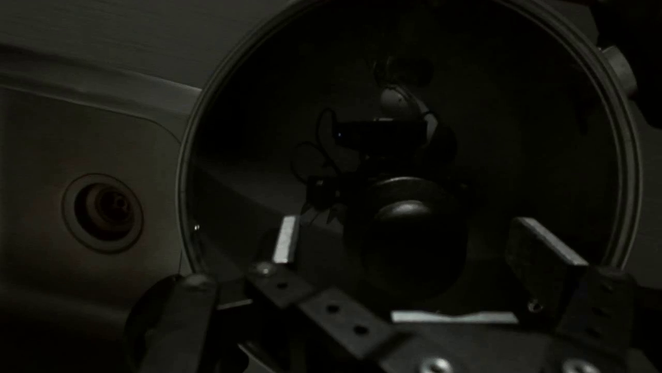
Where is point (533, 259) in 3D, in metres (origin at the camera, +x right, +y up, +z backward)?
(0.076, -0.027, -0.142)

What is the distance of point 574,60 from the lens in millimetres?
188

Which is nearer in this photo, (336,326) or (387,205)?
(336,326)

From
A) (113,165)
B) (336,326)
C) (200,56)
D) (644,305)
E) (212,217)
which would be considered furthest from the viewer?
(113,165)

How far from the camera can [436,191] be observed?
17.6 centimetres

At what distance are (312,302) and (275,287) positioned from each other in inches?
0.69

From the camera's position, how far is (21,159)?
0.56 metres

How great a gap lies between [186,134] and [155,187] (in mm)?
390

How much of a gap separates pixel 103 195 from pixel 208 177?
0.42 m

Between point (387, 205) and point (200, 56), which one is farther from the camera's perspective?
point (200, 56)

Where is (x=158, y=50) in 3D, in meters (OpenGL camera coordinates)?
(-0.139, 0.110, -0.303)

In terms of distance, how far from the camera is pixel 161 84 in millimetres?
306

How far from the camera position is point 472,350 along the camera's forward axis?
0.284 ft

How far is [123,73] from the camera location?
30.8cm

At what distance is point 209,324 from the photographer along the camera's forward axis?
0.300ft

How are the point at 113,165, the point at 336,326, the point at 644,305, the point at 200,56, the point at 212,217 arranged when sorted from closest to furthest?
the point at 336,326 → the point at 644,305 → the point at 212,217 → the point at 200,56 → the point at 113,165

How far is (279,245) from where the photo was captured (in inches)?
5.12

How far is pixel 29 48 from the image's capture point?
12.16 inches

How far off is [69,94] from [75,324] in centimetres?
45.9

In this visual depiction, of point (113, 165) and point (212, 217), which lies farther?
point (113, 165)

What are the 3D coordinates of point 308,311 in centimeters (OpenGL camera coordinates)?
(-0.6, -2.9, -9.0)

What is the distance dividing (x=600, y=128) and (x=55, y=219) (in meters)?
0.69

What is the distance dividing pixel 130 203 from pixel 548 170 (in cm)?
54.2
